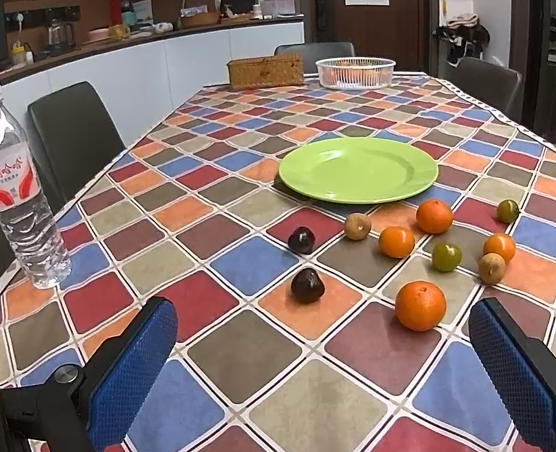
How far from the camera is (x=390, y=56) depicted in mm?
2334

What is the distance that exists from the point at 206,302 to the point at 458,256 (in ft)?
0.756

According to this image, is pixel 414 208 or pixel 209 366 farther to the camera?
pixel 414 208

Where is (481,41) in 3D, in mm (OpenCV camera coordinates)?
(1285, -1177, 1781)

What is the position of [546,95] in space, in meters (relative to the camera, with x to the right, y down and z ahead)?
(1.614, -0.772, 1.590)

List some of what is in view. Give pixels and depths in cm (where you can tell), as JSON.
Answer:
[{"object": "large orange", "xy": [421, 305], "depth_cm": 23.9}, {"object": "water bottle", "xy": [16, 191]}, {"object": "white basket", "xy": [354, 73], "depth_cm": 97.8}, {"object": "wicker box", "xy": [265, 71], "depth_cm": 108.5}, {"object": "empty green plate", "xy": [359, 169], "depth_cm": 49.3}]

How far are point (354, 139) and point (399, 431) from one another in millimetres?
462

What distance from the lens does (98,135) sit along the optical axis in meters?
1.160

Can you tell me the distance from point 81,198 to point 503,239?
1.996 feet

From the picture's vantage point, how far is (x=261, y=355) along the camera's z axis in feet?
0.835

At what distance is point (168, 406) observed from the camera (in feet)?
0.729

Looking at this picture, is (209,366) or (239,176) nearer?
(209,366)

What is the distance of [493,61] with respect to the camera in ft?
5.797

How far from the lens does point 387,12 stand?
2163mm

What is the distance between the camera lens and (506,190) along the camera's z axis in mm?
400

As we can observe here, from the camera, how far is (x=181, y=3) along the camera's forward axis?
2.042 m

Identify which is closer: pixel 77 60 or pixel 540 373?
pixel 540 373

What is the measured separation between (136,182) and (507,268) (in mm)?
544
